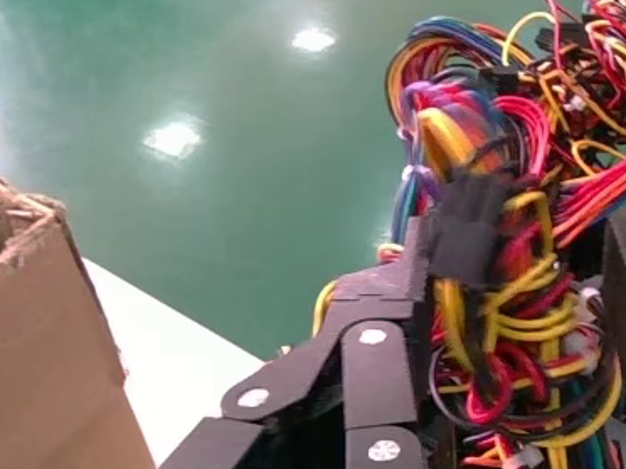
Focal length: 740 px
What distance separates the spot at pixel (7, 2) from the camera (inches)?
106.6 in or so.
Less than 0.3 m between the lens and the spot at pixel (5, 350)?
no
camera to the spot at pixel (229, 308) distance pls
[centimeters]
Maybe 161.0 cm.
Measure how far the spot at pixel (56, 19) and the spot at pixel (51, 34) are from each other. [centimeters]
Somewhere around 10.4 cm.
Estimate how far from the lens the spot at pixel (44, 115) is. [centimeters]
218.1 cm, roughly.
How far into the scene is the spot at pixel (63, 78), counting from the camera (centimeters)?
232.9 cm, roughly.
